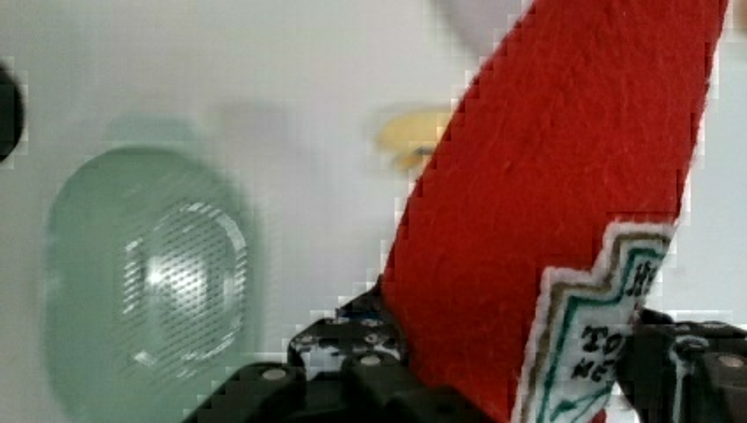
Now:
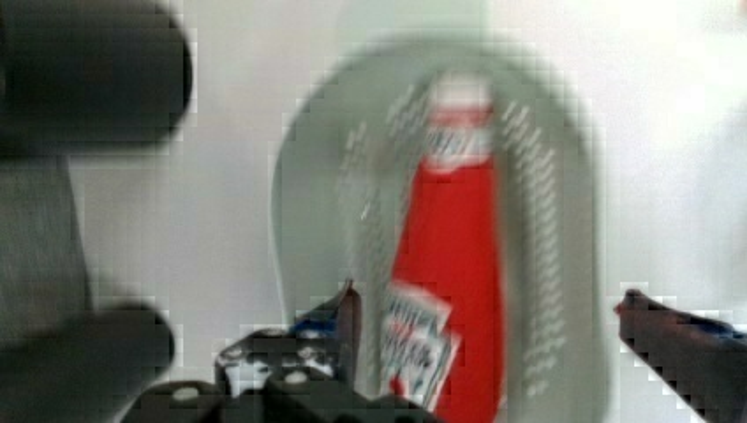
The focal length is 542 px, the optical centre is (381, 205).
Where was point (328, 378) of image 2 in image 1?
on the gripper
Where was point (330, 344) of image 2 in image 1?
on the gripper
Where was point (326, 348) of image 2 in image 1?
on the gripper
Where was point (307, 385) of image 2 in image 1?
on the gripper
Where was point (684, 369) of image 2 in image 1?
on the gripper
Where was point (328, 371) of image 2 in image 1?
on the gripper
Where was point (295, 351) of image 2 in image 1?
on the gripper
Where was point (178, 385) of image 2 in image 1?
on the gripper
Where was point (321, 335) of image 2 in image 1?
on the gripper
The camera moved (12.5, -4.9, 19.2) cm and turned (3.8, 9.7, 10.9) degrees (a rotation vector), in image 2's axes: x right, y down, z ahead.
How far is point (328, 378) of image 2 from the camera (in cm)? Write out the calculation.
Same point in image 1: it moves with the camera, so can't triangulate
Depth by eye ≈ 10.2 cm
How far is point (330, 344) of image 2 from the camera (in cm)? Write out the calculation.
Same point in image 1: it moves with the camera, so can't triangulate
Depth by eye ≈ 11.7 cm
